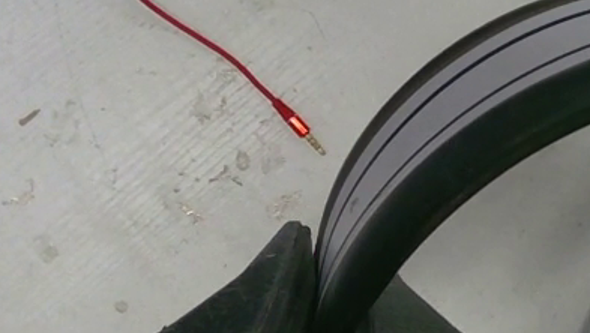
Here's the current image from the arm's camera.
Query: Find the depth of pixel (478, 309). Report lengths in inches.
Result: 13.9 in
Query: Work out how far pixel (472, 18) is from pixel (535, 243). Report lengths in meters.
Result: 0.130 m
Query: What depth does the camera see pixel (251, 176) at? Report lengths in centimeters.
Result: 35.2 cm
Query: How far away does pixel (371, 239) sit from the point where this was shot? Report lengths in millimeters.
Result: 88 mm
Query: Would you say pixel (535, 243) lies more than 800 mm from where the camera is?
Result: No
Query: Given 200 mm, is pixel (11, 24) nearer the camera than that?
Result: No
